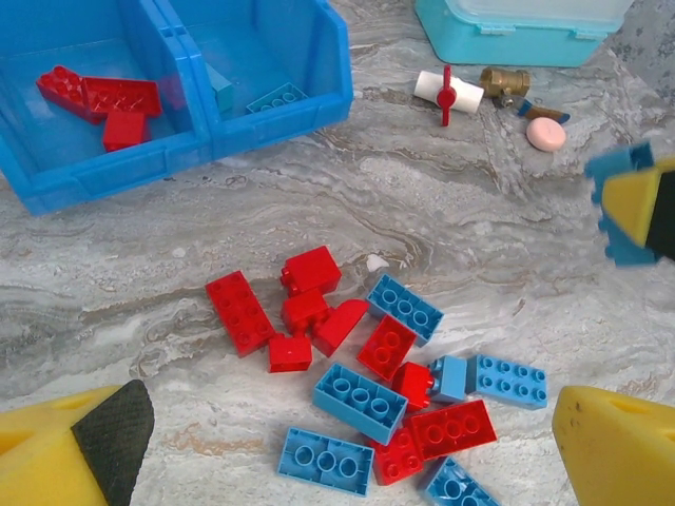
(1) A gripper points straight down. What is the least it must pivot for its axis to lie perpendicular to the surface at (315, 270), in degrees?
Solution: 1
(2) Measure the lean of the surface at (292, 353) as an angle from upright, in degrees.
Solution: 90
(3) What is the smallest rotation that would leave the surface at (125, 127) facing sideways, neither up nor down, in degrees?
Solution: 86
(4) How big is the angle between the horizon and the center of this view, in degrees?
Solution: 59
